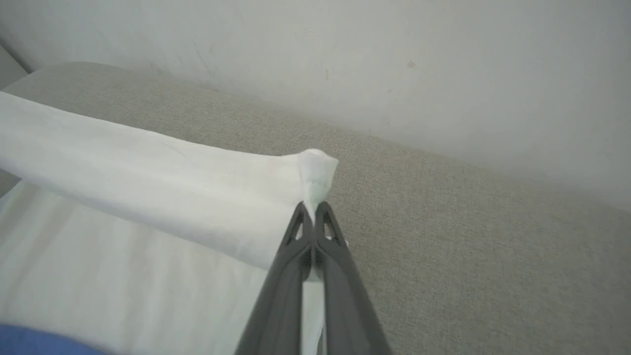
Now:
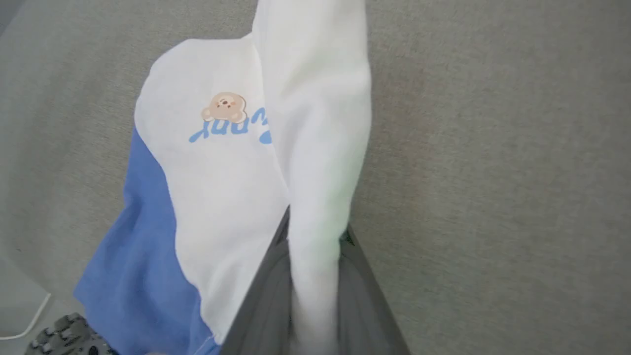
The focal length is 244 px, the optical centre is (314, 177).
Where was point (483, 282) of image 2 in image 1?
out of view
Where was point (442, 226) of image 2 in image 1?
out of view
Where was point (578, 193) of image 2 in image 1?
out of view
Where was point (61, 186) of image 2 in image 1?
out of view
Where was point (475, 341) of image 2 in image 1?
out of view
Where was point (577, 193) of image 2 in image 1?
out of view
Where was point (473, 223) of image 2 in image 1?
out of view
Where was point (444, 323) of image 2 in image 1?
out of view
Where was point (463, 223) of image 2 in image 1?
out of view
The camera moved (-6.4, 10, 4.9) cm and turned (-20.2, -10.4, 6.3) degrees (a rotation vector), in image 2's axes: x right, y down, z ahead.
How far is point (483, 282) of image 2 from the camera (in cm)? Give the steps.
In image 1: out of view, so can't triangulate
Depth by eye ~ 13.0 cm
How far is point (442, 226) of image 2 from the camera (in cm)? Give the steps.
In image 1: out of view, so can't triangulate
Depth by eye ~ 13.8 cm
